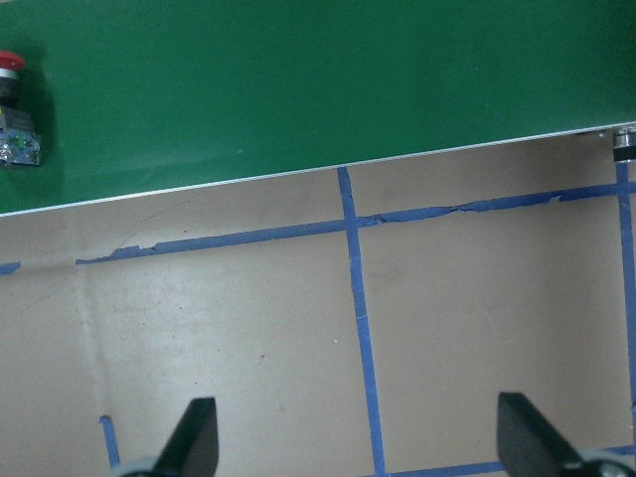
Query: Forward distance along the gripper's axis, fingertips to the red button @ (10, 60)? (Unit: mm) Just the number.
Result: 183
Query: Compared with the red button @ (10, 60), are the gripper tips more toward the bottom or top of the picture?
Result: bottom
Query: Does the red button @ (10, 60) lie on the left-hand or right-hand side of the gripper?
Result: left
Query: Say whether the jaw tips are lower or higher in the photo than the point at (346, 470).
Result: higher
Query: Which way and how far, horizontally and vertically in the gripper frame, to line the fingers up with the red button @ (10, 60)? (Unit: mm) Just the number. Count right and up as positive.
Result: (-232, 165)
